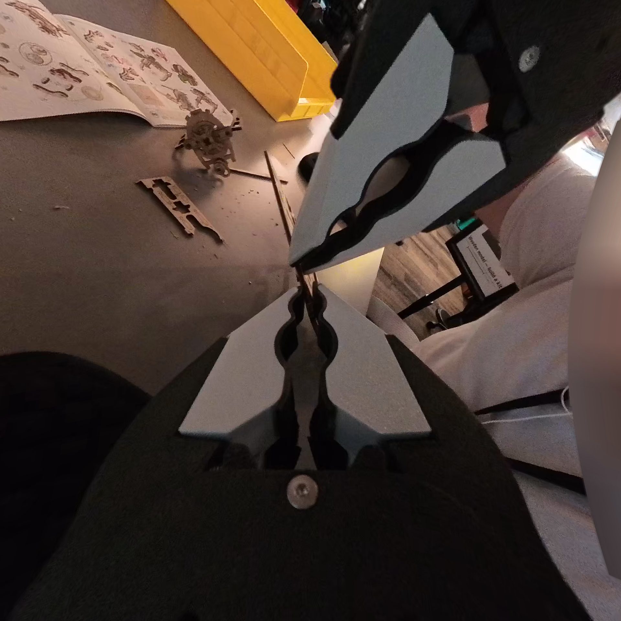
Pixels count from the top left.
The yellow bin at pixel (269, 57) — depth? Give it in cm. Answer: 42.1 cm.
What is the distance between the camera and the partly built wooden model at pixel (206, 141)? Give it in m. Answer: 0.277 m.
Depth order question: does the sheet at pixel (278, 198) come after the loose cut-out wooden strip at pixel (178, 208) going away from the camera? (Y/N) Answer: N.
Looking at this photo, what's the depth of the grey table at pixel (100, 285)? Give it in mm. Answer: 183 mm.
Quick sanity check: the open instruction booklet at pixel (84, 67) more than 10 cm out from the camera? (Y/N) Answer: Y.
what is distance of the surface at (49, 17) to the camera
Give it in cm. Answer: 24.7 cm.
